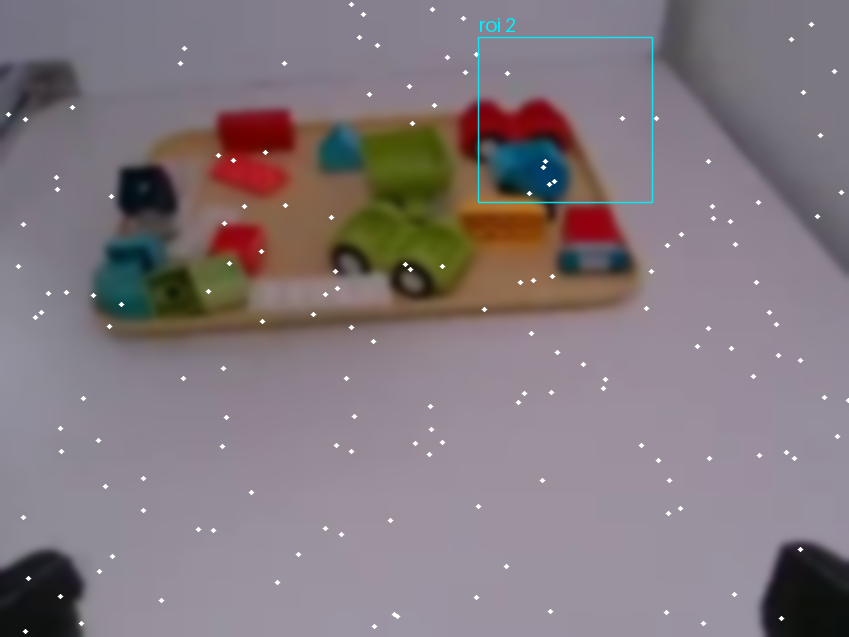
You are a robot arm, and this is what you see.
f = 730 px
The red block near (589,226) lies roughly 45.0 cm from the fingertips.
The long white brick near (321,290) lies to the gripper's left.
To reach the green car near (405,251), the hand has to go left.
